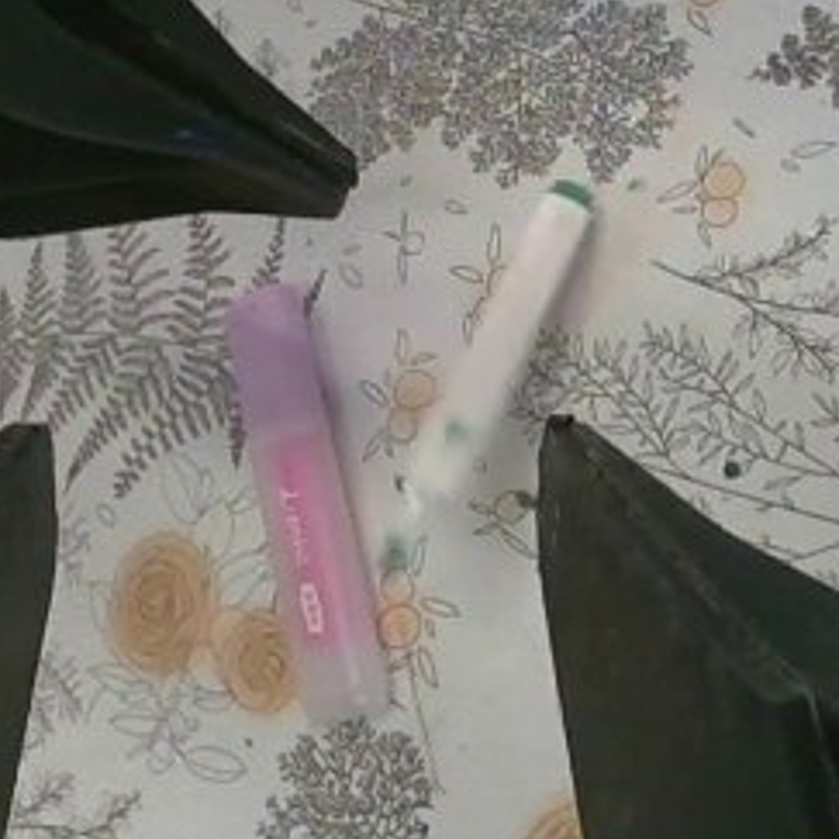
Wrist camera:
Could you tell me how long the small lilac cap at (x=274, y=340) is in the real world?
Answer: Approximately 4.1 centimetres.
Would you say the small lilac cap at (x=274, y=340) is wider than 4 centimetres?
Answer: no
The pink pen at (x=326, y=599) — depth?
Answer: The pink pen at (x=326, y=599) sits about 33.7 centimetres away.
